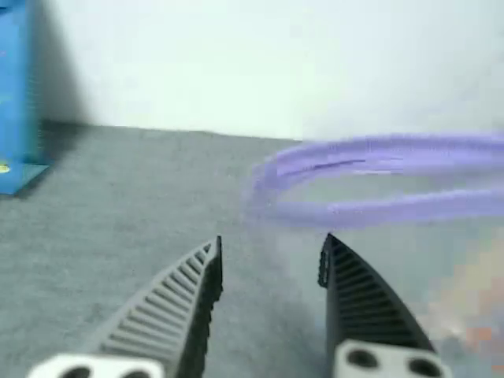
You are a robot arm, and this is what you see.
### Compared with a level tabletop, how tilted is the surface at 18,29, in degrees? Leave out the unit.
49

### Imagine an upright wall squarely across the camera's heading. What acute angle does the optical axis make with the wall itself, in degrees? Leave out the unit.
46

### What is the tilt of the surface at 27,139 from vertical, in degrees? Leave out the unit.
1

